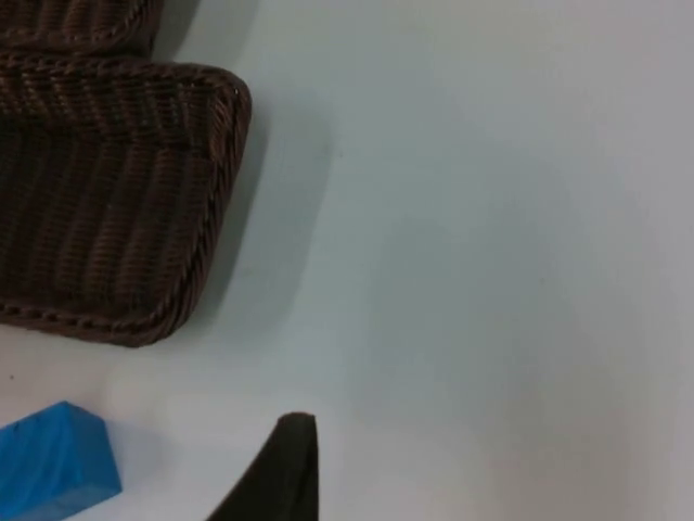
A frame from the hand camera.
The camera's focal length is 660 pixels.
- Has the surface at (239, 372) got more than 800 mm of space between it and the camera?
- nope
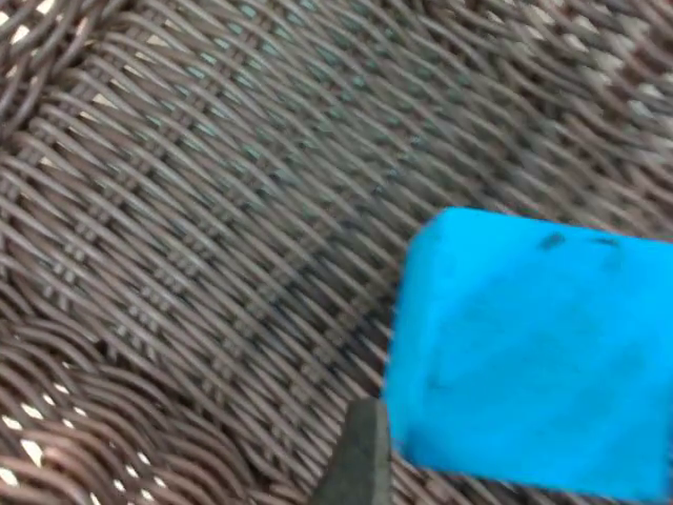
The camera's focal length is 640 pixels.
- Has the surface at (492, 88) got more than 90 mm of space between it and the camera?
- yep
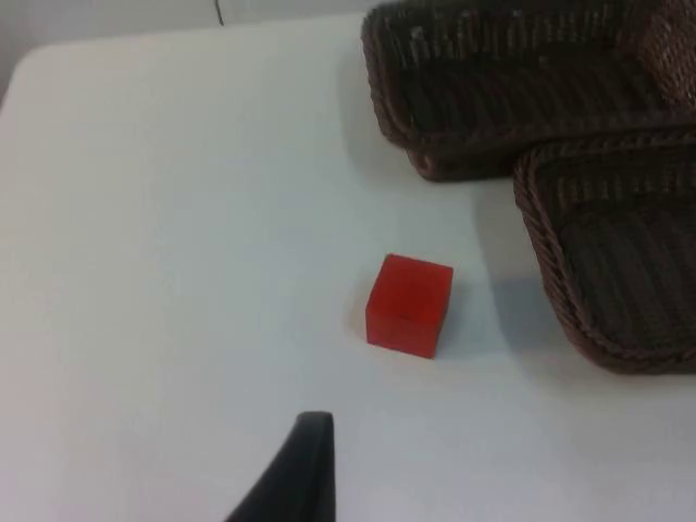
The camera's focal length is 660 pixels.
- Has the surface at (527, 248) got more than 300 mm of space between it and the camera?
- yep
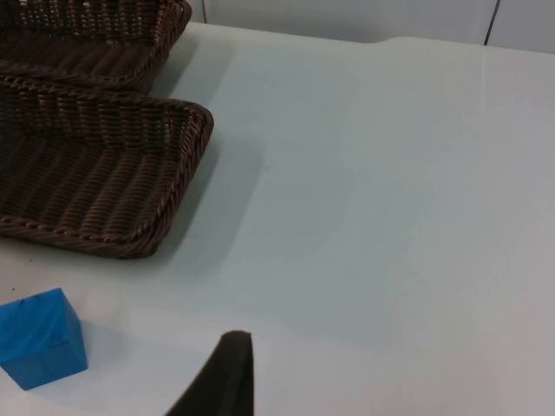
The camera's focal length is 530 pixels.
- Has the surface at (196, 400) got more than 50 mm of space between it and the camera?
- yep
